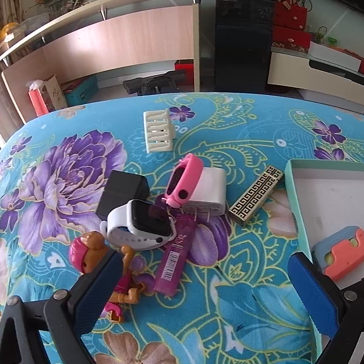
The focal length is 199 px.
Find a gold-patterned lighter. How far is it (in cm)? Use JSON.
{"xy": [255, 195], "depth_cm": 19.7}
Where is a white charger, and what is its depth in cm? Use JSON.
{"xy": [211, 192], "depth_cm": 18.7}
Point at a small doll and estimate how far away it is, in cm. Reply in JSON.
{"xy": [87, 253], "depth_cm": 13.6}
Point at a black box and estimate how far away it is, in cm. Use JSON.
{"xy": [123, 189], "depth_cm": 18.4}
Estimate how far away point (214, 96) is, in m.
0.323
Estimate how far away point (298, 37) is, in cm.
91.5
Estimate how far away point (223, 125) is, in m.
0.276
